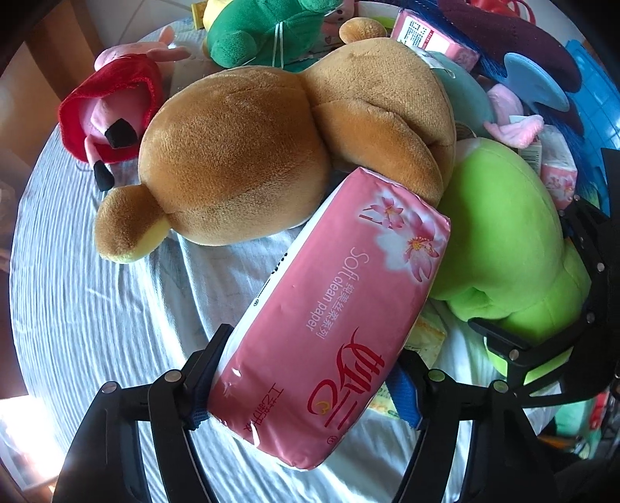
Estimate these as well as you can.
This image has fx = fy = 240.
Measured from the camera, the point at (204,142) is 7.0 centimetres away.
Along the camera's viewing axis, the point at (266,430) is 6.2 centimetres out.
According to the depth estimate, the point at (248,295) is 15.2 centimetres from the camera.
